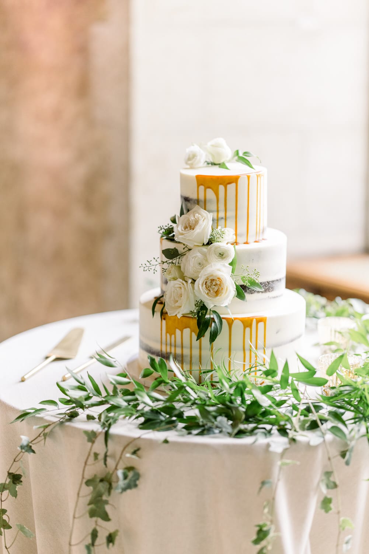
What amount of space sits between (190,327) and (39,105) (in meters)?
1.84

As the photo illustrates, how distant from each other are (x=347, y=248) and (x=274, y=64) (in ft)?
3.40

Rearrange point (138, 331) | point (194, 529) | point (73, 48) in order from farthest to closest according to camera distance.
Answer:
point (73, 48), point (138, 331), point (194, 529)

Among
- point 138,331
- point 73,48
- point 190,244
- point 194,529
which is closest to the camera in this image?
point 194,529

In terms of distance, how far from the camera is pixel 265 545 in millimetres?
1015

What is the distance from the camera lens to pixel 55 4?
2.76m

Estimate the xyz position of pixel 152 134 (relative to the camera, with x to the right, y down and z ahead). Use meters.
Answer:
(-0.15, -0.66, 2.96)

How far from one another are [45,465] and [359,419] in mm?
583

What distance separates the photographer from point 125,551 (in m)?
1.12

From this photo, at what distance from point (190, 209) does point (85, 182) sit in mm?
1637

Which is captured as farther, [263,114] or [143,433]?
[263,114]

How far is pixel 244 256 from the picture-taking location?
1.38 m

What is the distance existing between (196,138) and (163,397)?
6.82ft

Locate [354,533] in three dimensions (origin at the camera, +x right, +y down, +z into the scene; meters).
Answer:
(0.31, 0.47, 1.16)

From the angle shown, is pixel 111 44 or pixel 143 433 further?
pixel 111 44

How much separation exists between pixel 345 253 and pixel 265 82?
3.28ft

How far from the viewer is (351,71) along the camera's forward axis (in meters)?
3.24

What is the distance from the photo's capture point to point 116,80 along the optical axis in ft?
9.42

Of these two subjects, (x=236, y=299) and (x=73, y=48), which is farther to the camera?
(x=73, y=48)

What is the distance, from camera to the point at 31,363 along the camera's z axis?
1543mm

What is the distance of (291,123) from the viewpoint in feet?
10.4

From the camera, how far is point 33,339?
5.65 ft

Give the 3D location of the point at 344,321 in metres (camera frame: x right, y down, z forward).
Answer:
(0.43, 0.12, 1.69)
